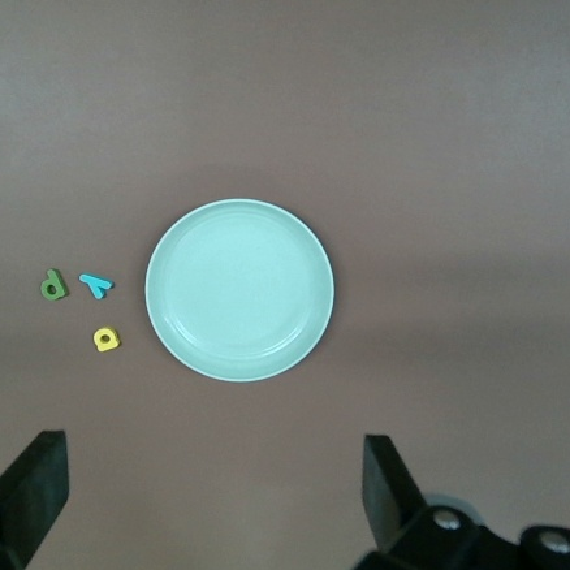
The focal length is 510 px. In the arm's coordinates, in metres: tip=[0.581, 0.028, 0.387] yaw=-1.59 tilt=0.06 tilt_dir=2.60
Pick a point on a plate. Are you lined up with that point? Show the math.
Plate: at (240, 279)
Going straight down, the gripper lands at: (249, 258)
Error right in the picture ≈ -0.011 m
Error up in the picture ≈ -0.023 m
Picture right, in the arm's axes = (cos(yaw), sin(yaw)) = (cos(-1.59), sin(-1.59)) = (-0.019, -1.000)
Picture up, in the arm's axes = (-sin(yaw), cos(yaw)) = (1.000, -0.019)
Move = error right × picture right + error up × picture up = -0.011 × (-0.019, -1.000) + (-0.023) × (1.000, -0.019) = (-0.023, 0.011) m
Target = tip + move = (0.581, 0.028) + (-0.023, 0.011) = (0.558, 0.039) m
Distance to move = √((-0.023)² + 0.011²) = 0.025 m
Lined up (within 0.02 m)? 0.025 ≥ 0.02, so no
